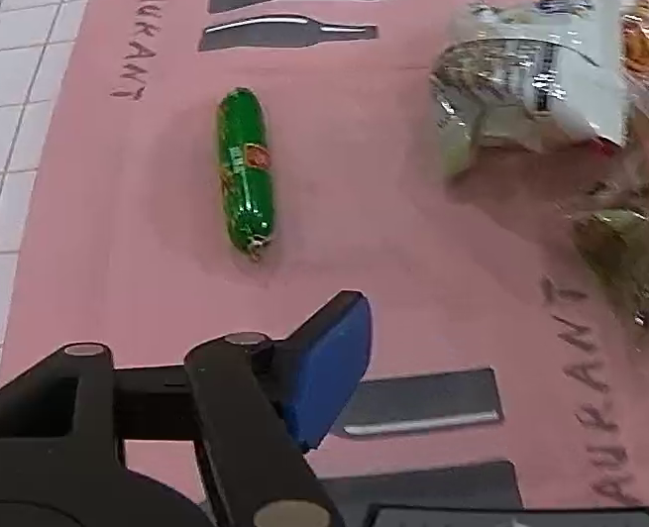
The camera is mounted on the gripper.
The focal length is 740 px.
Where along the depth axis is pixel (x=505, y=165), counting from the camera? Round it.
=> It's 34cm away.
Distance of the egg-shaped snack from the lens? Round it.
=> I'd need a view that shows the egg-shaped snack, and this one doesn't.
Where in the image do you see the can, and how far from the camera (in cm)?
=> I can't answer that: there isn't a can in the photo.
